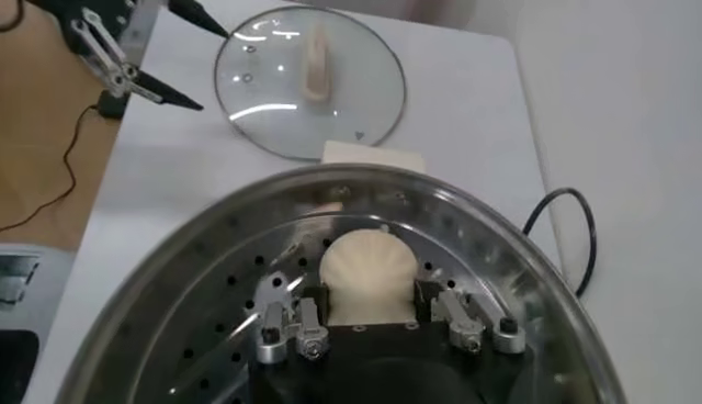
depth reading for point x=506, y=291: 0.262 metres
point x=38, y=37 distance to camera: 1.340 metres
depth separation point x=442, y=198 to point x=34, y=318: 0.533 metres
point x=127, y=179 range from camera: 0.445 metres
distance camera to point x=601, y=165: 0.445 metres
